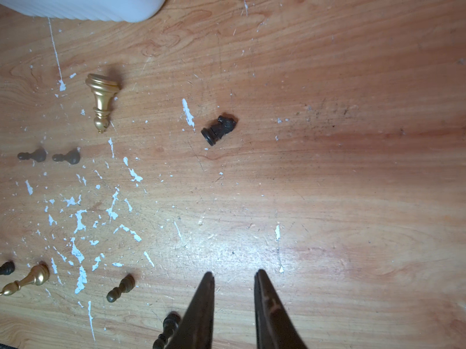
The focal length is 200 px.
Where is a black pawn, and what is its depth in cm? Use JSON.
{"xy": [168, 328], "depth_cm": 20.8}
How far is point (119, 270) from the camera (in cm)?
23.7
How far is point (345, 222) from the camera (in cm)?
16.8
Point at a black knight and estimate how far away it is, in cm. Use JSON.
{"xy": [219, 129], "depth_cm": 18.2}
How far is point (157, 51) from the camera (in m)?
0.20
